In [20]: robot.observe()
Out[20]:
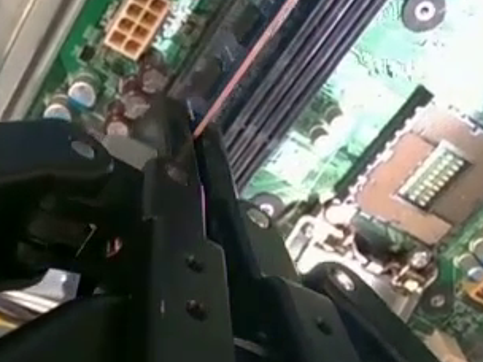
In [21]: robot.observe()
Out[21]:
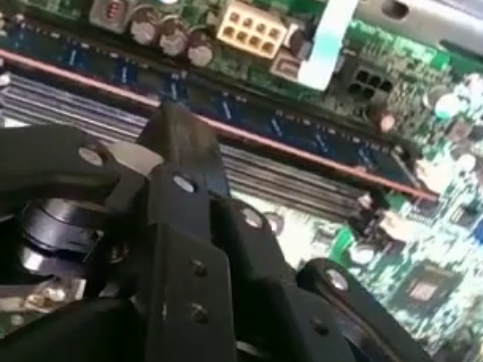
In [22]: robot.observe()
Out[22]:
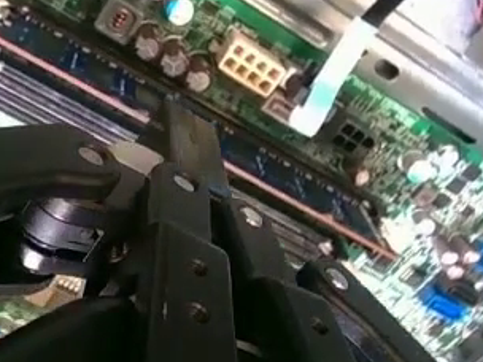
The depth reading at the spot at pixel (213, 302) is nine centimetres.
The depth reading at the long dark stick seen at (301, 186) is nineteen centimetres.
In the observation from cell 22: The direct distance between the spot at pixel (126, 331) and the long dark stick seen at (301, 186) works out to twelve centimetres.
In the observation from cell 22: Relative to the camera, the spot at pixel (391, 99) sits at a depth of twenty-one centimetres.
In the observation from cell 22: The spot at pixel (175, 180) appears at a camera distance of twelve centimetres.
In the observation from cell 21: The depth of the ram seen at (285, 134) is eighteen centimetres.
